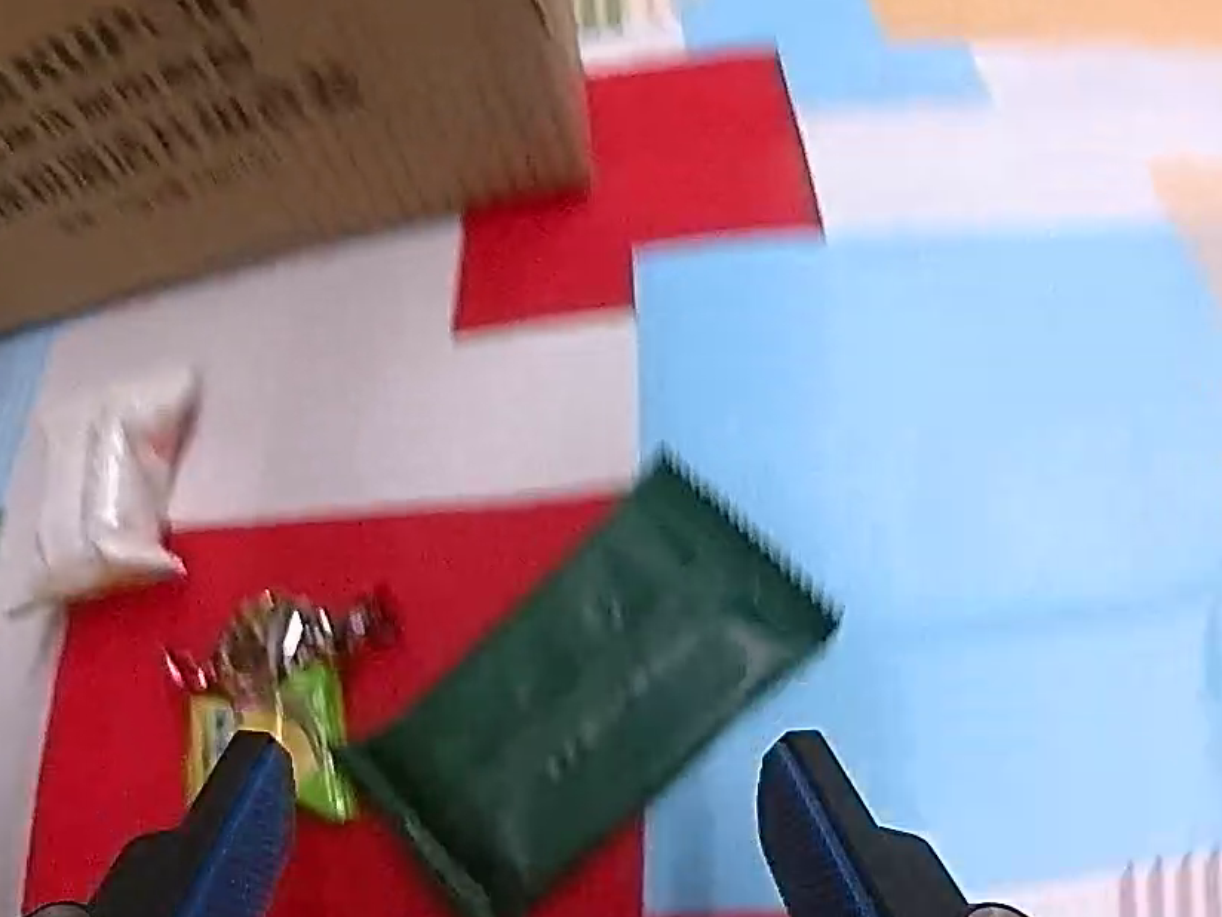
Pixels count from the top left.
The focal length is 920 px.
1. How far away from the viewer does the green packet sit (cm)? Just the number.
16.3
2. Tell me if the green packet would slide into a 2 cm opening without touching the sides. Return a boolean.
false
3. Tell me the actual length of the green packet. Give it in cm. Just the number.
9.1
